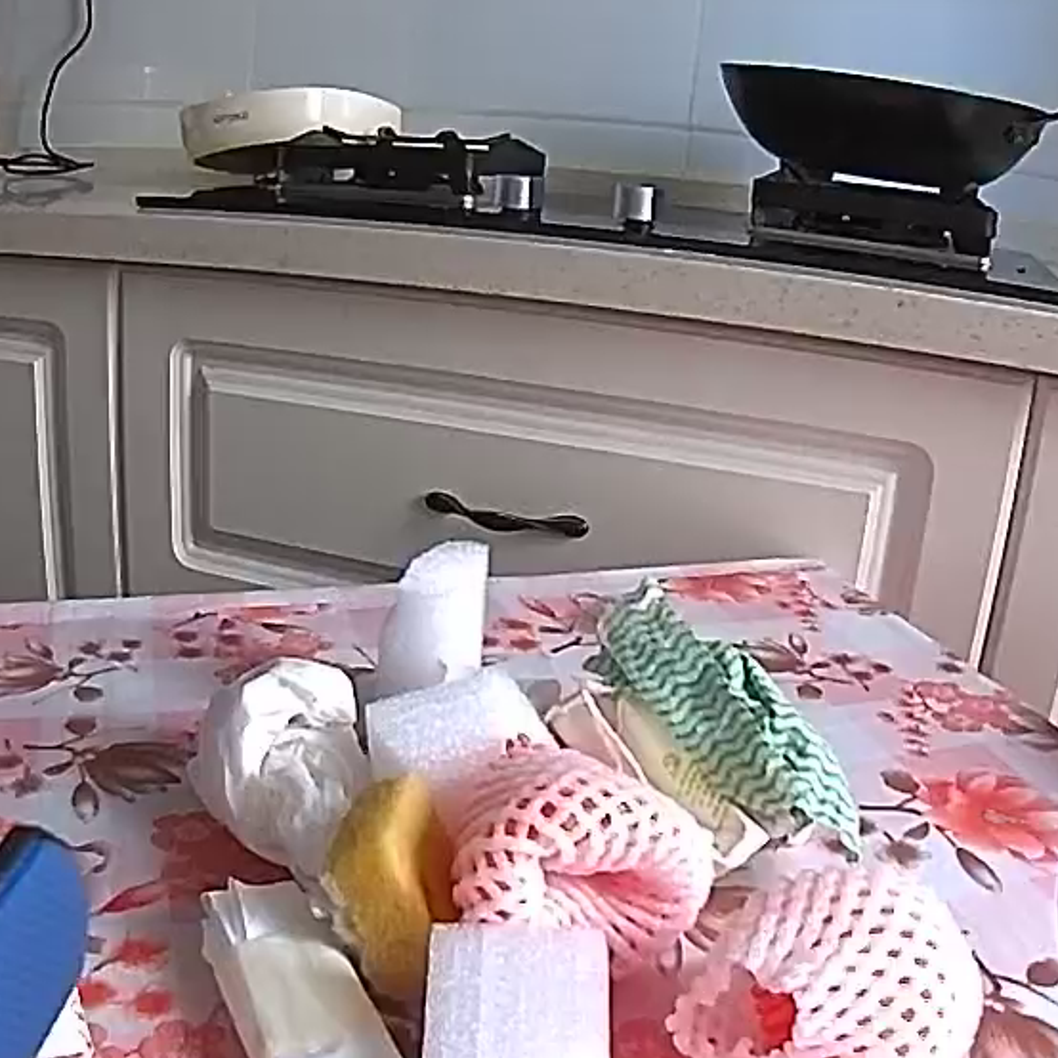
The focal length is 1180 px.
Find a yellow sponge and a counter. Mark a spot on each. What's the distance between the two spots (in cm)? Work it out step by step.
Yellow sponge: at (384, 852), depth ≈ 35.2 cm
Counter: at (585, 279), depth ≈ 80.4 cm
Gap in the image plane ≈ 27.2 cm
Depth gap = 80.4 - 35.2 = 45.2 cm
Distance = √(gap in the image plane² + depth gap²) = √(27.2² + 45.2²) = 52.8 cm
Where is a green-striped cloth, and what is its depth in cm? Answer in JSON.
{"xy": [736, 722], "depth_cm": 44.0}
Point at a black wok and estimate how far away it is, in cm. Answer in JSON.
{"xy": [867, 128], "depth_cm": 93.0}
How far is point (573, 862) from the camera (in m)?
0.361
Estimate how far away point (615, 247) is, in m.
0.812
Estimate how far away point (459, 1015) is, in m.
0.308
